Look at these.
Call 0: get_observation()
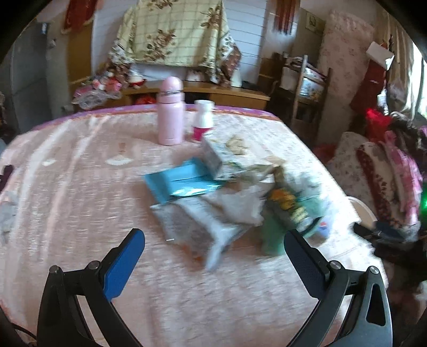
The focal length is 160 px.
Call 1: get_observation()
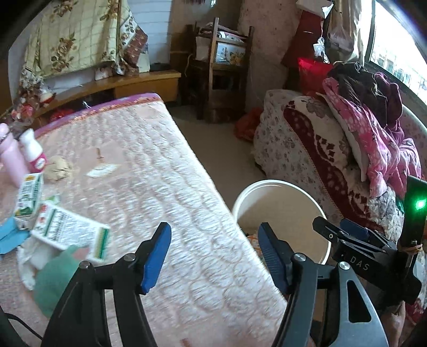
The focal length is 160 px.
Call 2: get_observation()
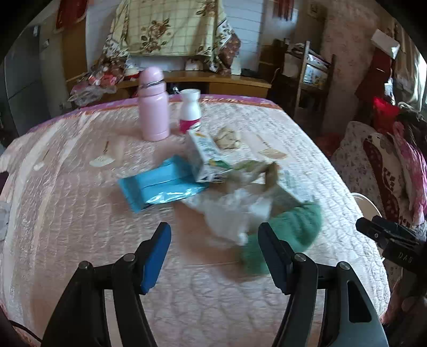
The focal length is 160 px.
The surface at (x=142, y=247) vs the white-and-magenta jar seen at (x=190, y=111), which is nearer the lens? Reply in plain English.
From the camera's viewpoint, the closer of the surface at (x=142, y=247) and the white-and-magenta jar seen at (x=190, y=111) is the surface at (x=142, y=247).
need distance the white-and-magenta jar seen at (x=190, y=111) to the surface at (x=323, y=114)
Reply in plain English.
The Euclidean distance from the white-and-magenta jar seen at (x=190, y=111) to the surface at (x=323, y=114) measures 57.3in.
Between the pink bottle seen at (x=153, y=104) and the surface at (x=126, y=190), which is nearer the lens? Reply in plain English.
Between the surface at (x=126, y=190) and the pink bottle seen at (x=153, y=104), the one that comes first in depth is the surface at (x=126, y=190).
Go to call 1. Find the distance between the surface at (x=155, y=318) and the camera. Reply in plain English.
The camera is separated from the surface at (x=155, y=318) by 4.8in.
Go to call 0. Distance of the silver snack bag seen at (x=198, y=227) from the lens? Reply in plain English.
The distance between the lens and the silver snack bag seen at (x=198, y=227) is 8.0in.
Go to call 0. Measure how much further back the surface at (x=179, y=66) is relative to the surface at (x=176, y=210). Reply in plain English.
Taking the surface at (x=176, y=210) as the reference, the surface at (x=179, y=66) is farther away by 41.2in.
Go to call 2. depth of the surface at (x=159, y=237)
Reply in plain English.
The camera's distance to the surface at (x=159, y=237) comes out to 3.7in.
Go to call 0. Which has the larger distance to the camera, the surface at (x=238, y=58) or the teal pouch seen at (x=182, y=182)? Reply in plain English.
From the camera's viewpoint, the farther of the surface at (x=238, y=58) and the teal pouch seen at (x=182, y=182) is the surface at (x=238, y=58).
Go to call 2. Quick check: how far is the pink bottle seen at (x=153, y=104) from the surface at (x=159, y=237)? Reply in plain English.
The direct distance between the pink bottle seen at (x=153, y=104) and the surface at (x=159, y=237) works out to 11.2in.
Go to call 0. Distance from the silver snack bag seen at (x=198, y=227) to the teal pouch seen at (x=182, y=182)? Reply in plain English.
The direct distance between the teal pouch seen at (x=182, y=182) and the silver snack bag seen at (x=198, y=227) works out to 3.2in.
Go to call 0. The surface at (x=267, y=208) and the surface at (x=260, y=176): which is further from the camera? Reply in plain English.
Between the surface at (x=267, y=208) and the surface at (x=260, y=176), the object deeper in the scene is the surface at (x=260, y=176).
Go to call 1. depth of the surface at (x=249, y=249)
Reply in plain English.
The surface at (x=249, y=249) has a depth from the camera of 7.8in.
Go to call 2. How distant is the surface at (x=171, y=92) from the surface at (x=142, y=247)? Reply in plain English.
The vector from the surface at (x=142, y=247) to the surface at (x=171, y=92) has a length of 56.2in.
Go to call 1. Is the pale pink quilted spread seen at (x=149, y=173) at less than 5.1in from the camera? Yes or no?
No.
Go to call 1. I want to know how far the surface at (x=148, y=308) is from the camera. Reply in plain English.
The surface at (x=148, y=308) appears at a camera distance of 5.1in.
